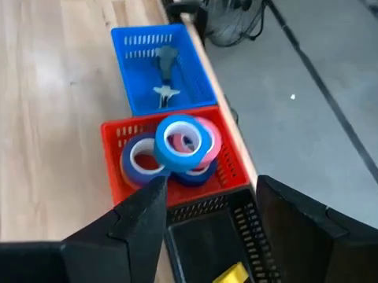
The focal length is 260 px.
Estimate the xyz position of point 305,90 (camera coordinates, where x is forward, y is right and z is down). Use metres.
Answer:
(1.728, 0.804, -0.349)

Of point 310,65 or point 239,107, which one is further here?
point 310,65

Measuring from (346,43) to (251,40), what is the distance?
920 millimetres

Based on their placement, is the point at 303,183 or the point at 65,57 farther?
the point at 303,183

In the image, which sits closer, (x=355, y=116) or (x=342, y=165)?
(x=342, y=165)

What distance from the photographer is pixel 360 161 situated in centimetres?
154.0

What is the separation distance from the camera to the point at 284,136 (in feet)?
4.937

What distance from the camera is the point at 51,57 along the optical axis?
1.276ft

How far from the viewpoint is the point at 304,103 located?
1.668 m

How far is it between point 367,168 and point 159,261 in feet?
5.491

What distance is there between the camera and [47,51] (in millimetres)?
392

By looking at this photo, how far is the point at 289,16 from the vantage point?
6.931 ft

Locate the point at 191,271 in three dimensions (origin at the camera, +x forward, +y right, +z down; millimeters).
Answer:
(287, 3, 148)

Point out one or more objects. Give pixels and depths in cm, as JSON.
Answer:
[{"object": "grey remover", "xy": [165, 75], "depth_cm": 39.7}, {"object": "black basket", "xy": [202, 244], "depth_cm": 30.2}, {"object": "red basket", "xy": [111, 134], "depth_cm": 30.2}]

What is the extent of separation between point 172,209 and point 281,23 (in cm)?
219.9

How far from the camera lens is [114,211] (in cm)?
7.2

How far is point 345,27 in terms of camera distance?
2229mm

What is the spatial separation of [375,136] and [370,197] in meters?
0.478
